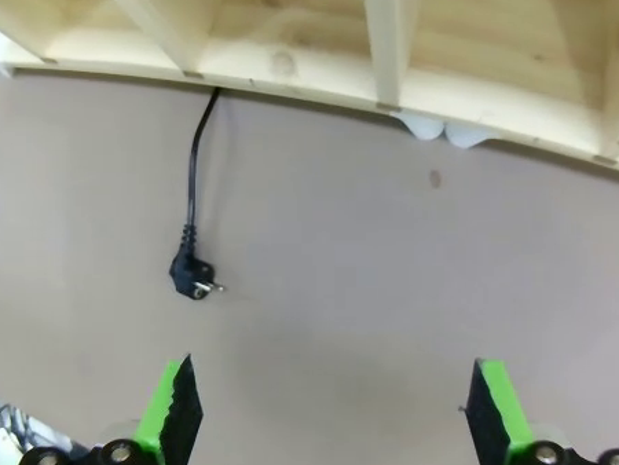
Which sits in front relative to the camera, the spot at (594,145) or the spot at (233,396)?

The nearer one is the spot at (594,145).

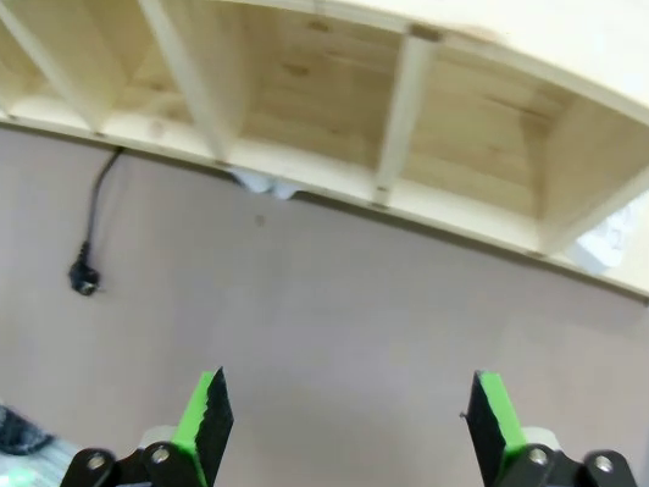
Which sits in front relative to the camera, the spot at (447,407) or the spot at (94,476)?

The nearer one is the spot at (94,476).

